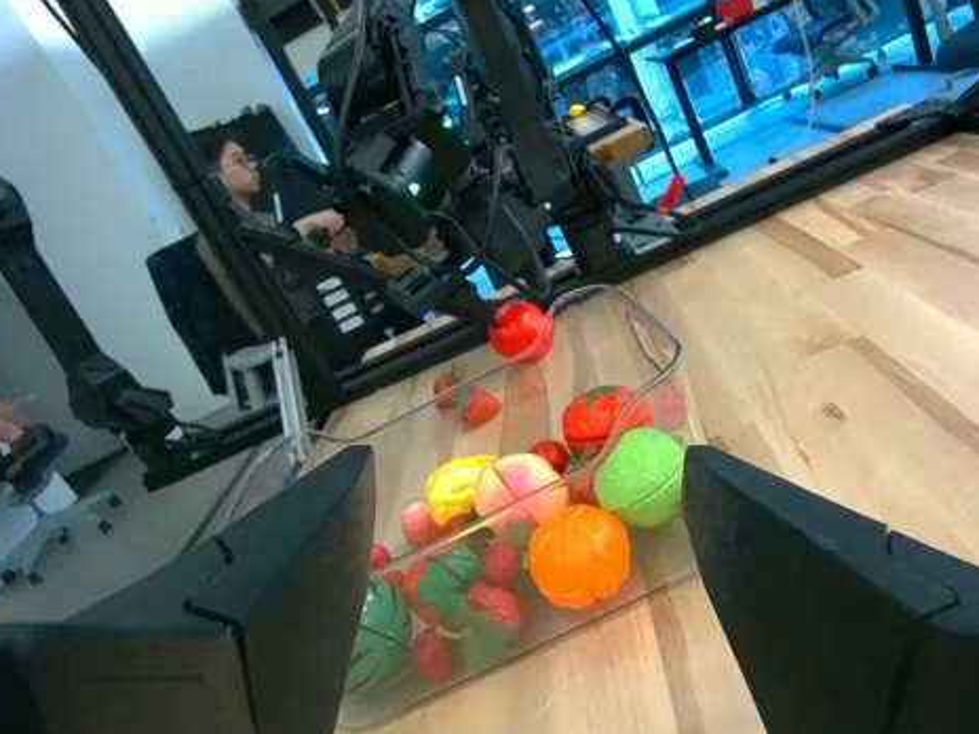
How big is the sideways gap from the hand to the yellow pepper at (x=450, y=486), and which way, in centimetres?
Left 2.8 centimetres
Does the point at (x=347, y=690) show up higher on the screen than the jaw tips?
No
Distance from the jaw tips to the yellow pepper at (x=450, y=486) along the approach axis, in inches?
About 9.1 inches
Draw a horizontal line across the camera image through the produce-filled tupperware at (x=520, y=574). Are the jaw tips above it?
Yes
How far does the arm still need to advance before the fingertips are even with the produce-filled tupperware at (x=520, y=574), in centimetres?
About 16.4 centimetres
